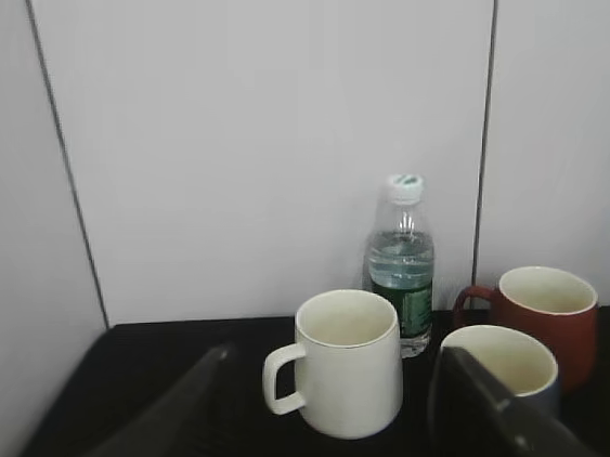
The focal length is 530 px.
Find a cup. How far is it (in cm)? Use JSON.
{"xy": [344, 352], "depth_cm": 37.6}
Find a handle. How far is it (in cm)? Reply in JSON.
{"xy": [291, 352], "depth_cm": 39.9}
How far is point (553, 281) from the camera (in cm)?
47.9
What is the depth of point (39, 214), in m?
0.468
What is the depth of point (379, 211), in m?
0.527
